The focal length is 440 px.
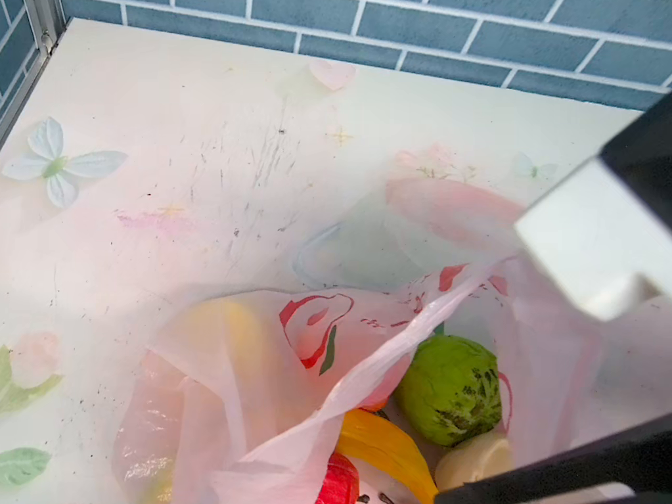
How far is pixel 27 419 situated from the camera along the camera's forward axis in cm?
26.3

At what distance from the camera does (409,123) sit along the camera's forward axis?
555 millimetres

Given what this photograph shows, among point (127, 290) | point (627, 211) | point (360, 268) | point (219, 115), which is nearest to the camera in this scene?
point (627, 211)

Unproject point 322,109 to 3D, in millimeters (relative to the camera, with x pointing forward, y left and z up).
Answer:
(536, 23, 141)

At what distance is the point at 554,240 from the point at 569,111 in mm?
568

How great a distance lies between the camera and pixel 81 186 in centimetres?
39.7

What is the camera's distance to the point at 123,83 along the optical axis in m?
0.490

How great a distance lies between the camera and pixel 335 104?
0.545m

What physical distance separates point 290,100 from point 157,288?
0.269 metres

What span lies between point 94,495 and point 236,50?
48.7cm

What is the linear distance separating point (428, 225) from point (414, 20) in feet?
0.814

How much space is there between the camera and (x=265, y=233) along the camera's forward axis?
16.50 inches

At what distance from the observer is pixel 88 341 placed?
1.021ft

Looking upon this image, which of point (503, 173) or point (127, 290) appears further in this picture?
point (503, 173)

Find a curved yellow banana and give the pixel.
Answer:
[387, 453]

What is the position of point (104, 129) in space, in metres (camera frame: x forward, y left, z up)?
(0.445, 0.241, 0.122)

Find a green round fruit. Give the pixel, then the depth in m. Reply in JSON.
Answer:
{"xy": [450, 389], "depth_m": 0.301}

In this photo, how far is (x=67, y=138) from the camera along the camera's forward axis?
1.400 ft

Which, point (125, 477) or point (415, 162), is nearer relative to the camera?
point (125, 477)
